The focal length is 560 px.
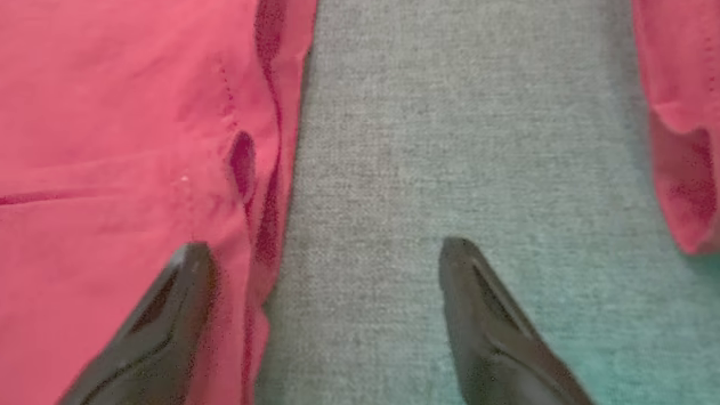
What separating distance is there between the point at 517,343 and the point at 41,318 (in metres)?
0.096

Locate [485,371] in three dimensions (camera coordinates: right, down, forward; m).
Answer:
(0.017, 0.024, 0.080)

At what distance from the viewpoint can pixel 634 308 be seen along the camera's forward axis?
11.0cm

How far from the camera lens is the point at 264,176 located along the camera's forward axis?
0.413 feet

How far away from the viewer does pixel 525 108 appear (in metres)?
0.138

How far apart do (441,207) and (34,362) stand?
0.301ft

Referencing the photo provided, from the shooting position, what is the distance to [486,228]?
0.399 feet

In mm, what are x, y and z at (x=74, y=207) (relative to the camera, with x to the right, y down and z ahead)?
(-66, 1, 126)

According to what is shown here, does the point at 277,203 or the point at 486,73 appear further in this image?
the point at 486,73

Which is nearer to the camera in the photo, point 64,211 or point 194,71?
point 64,211

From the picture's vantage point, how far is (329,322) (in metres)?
0.114

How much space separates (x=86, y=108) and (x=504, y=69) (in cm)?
11.3

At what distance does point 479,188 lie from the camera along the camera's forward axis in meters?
0.127

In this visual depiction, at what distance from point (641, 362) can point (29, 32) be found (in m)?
0.191

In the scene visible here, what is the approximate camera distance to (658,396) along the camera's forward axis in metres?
0.101

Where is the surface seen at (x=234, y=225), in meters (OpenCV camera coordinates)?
(-0.026, 0.005, 0.116)

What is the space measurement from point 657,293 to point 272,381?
0.076m

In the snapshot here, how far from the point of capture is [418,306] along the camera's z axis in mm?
114

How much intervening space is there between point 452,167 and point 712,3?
0.059 meters

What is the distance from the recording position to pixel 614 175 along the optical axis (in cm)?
12.6

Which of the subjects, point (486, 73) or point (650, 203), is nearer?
point (650, 203)
